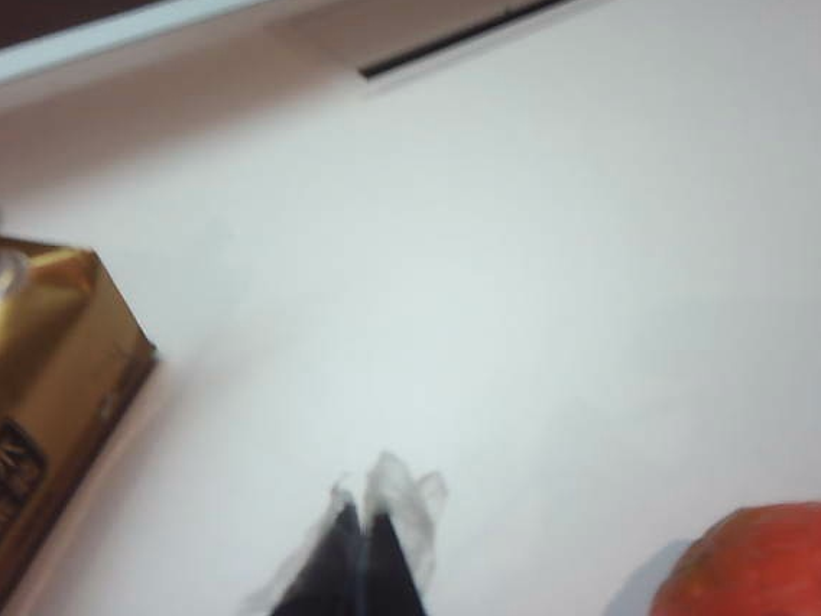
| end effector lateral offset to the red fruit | right: 73 mm |
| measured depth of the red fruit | 120 mm |
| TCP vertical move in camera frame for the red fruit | down |
